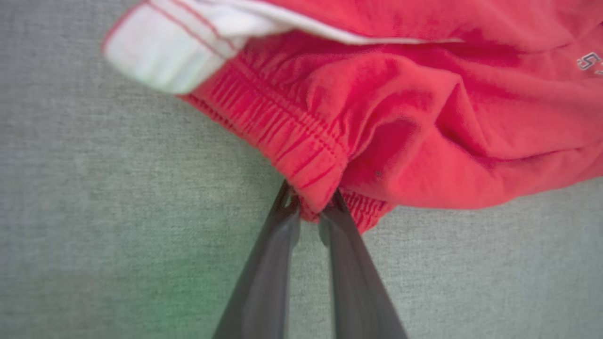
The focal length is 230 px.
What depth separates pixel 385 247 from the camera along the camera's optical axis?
10.5cm

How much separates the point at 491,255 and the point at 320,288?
9.7 centimetres

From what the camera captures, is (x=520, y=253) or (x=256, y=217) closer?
(x=256, y=217)

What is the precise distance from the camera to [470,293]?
11.8 cm

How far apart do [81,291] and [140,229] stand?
31 millimetres

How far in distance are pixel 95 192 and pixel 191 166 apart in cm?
3.5

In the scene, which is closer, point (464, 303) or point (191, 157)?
point (191, 157)

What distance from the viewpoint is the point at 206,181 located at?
8.8 centimetres

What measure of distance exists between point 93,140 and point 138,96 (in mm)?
22

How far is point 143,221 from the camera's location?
8.3 centimetres

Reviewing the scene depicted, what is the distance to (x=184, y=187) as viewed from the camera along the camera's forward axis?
0.282ft

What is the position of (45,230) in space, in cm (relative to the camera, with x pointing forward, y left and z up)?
(7.6, 9.1, -2.5)

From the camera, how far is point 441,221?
0.366 ft

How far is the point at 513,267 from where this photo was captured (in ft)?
0.407

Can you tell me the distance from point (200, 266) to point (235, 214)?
2.4 centimetres

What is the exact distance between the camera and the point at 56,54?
77 mm

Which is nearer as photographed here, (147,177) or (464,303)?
(147,177)

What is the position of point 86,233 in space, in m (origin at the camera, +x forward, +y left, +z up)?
(0.079, 0.077, -0.026)

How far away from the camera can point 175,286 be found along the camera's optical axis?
8.6 cm

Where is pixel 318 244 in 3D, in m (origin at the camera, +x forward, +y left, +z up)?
(0.098, -0.007, -0.036)
